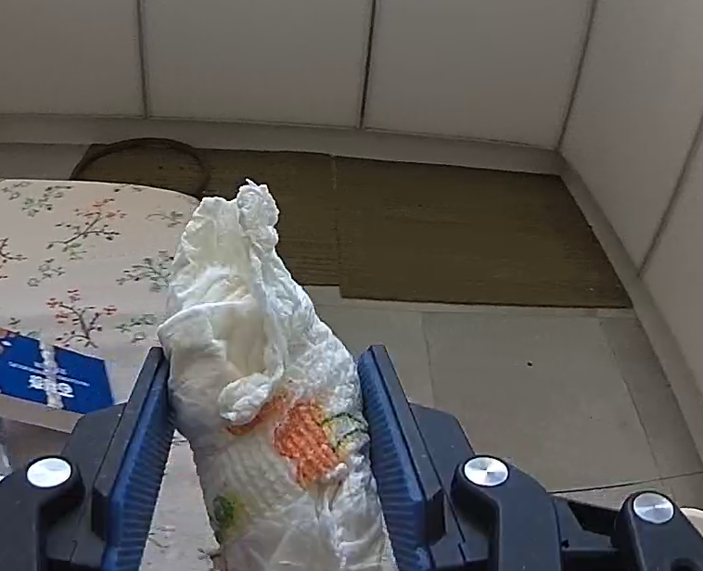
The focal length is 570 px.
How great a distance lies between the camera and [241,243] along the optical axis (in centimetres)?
11.4

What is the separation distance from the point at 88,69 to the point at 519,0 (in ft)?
2.585

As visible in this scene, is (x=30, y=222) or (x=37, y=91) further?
(x=37, y=91)

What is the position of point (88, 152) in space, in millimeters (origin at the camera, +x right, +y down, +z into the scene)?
(-522, -261, 1033)

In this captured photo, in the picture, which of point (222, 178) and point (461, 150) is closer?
point (222, 178)

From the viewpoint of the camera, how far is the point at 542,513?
72 millimetres

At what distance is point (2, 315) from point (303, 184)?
2.338 ft

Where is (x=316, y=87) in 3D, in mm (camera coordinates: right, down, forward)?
(-57, -351, 974)

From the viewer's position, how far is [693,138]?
0.647 metres

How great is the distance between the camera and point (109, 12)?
2.763 feet

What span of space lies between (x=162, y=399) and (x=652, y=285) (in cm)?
80.9

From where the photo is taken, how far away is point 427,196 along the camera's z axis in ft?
3.385

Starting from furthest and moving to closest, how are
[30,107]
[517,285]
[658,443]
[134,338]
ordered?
[30,107]
[517,285]
[658,443]
[134,338]

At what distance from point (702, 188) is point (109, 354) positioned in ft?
2.292

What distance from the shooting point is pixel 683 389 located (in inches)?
27.75

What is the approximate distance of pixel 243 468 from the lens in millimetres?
98

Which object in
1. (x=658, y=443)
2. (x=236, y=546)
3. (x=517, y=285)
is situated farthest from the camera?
(x=517, y=285)

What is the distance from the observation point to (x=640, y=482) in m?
0.628

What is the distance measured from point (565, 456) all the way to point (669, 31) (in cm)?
59.2

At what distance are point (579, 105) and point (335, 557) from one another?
41.57 inches

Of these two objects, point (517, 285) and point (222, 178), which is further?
point (222, 178)

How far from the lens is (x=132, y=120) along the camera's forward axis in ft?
3.313

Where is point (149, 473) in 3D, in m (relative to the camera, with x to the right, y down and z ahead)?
(-0.032, 0.032, 0.087)
